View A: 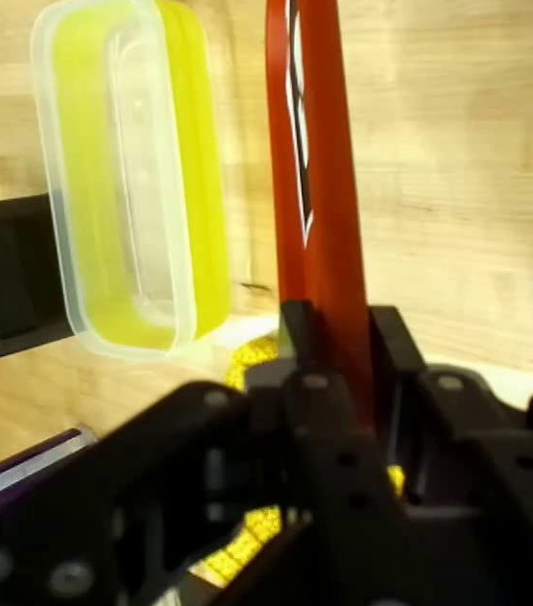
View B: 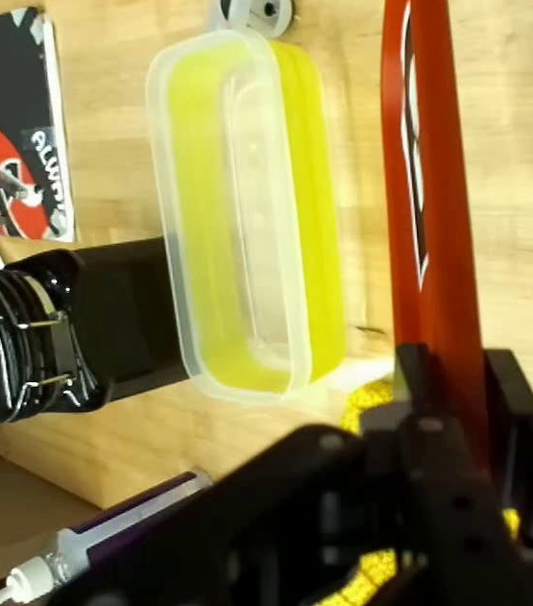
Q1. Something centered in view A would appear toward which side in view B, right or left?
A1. right

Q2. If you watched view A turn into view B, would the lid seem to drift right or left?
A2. right

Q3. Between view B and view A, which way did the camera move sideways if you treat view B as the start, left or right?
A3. right

